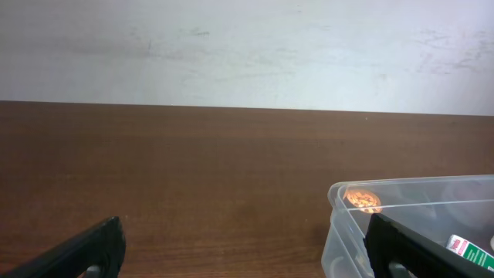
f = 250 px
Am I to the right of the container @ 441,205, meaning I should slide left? No.
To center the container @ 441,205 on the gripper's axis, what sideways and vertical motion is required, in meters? right 0.22, then down 0.11
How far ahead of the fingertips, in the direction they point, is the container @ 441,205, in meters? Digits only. 0.14
